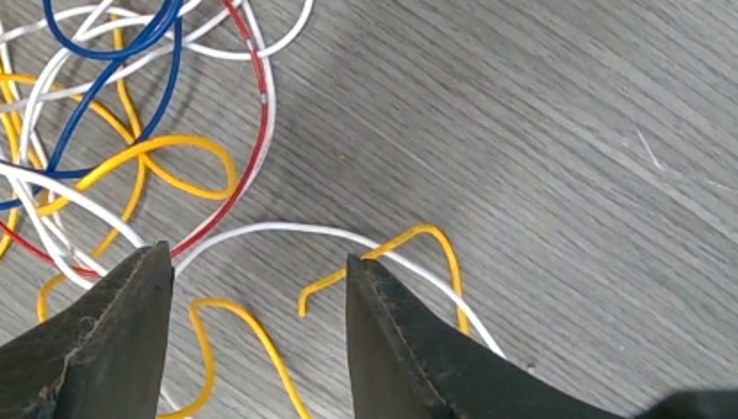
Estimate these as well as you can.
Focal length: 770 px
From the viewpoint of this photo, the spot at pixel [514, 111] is 20.8 cm away.
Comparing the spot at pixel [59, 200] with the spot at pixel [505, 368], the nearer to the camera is the spot at pixel [505, 368].
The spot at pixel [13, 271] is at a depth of 21.3 cm.
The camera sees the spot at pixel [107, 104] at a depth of 20.4 cm.
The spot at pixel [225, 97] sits 20.4 cm from the camera.
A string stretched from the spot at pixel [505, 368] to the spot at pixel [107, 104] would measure 14.7 cm.
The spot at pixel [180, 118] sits 20.5 cm from the camera.
